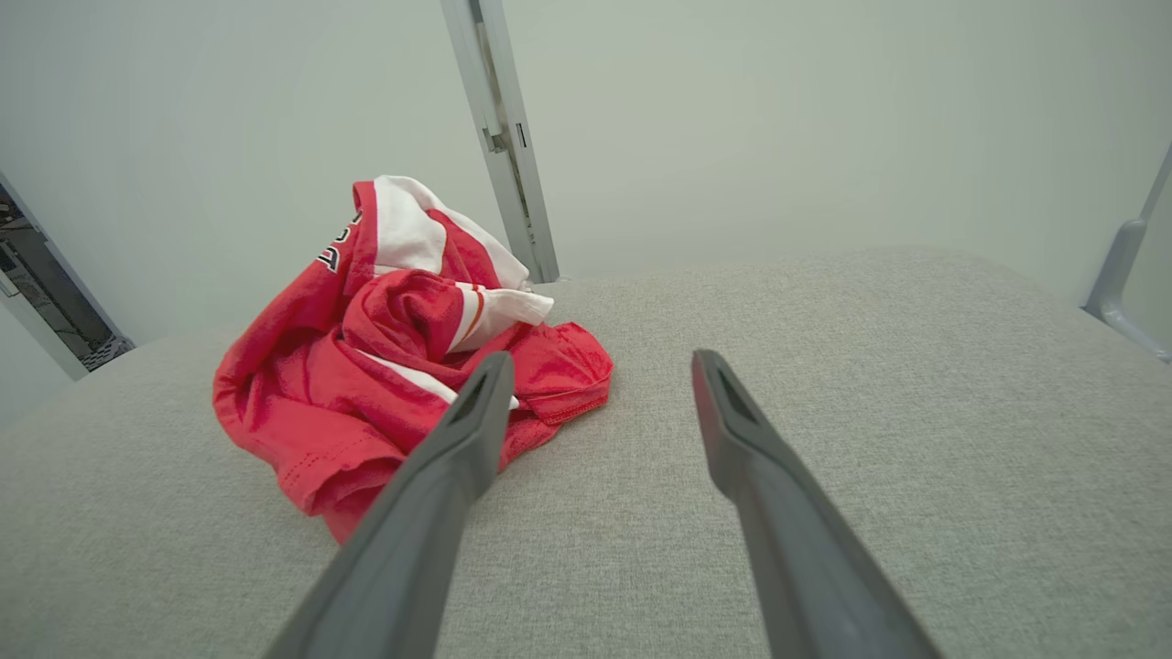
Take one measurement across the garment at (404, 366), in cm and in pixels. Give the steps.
Actual size ~ 19.6 cm
Opposite edges: (281, 487), (515, 258)
Size in the image = sqrt((515 - 281)**2 + (487 - 258)**2) = 327 px
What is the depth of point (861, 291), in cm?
38.9
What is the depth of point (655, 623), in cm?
19.5
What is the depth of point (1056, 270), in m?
0.730
